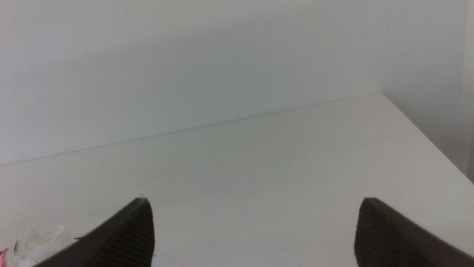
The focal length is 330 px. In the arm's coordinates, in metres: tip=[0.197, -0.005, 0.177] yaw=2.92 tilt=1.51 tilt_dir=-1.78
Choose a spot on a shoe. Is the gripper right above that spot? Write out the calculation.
Shoe: pixel (33, 241)
Going straight down, the gripper lands: below the picture
Offset right in the picture ~ -0.282 m
Offset up in the picture ~ 0.209 m
Picture right, in the arm's axes = (cos(yaw), sin(yaw)) = (cos(2.92), sin(2.92)) = (-0.976, 0.220)
Picture up, in the arm's axes = (-sin(yaw), cos(yaw)) = (-0.220, -0.976)
Move = offset right * picture right + offset up * picture up = -0.282 * (-0.976, 0.220) + 0.209 * (-0.220, -0.976) = (0.229, -0.266) m
Goal = tip + move = (0.197, -0.005) + (0.229, -0.266) = (0.426, -0.271) m
Length of the move = sqrt(0.229**2 + (-0.266)**2) = 0.351 m
Lined up (within 0.02 m)? 0.351 >= 0.02, so no
